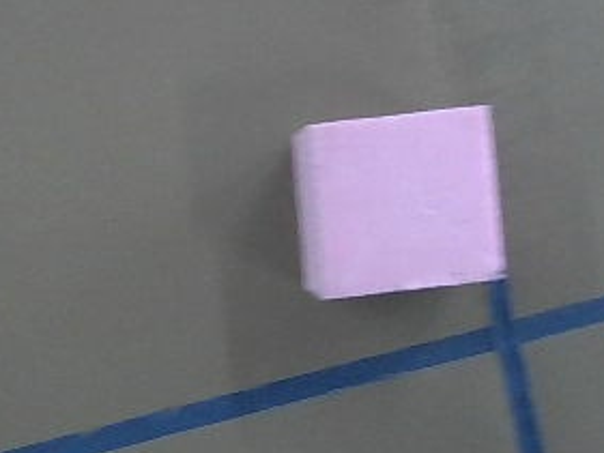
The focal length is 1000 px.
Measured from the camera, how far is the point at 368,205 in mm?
327

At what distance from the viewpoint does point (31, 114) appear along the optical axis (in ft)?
1.22

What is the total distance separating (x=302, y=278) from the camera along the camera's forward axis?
0.38 m

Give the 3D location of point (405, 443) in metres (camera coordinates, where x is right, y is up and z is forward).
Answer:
(0.039, -0.082, 0.389)

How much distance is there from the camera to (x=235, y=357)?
381 millimetres

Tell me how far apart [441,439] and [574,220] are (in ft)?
0.33

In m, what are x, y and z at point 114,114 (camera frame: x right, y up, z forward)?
(-0.071, 0.042, 0.374)

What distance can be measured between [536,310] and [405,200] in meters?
0.10

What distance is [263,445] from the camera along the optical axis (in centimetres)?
38.3

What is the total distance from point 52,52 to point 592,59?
0.695 feet

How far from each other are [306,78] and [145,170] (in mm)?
71

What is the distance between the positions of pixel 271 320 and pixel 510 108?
0.12 m

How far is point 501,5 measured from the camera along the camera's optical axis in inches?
15.48

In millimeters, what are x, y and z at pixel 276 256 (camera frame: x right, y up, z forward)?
(-10, -11, 382)

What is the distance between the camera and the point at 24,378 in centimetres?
37.1

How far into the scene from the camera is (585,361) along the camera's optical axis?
0.40 meters

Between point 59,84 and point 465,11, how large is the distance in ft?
0.53

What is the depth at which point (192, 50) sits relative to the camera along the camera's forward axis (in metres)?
0.38
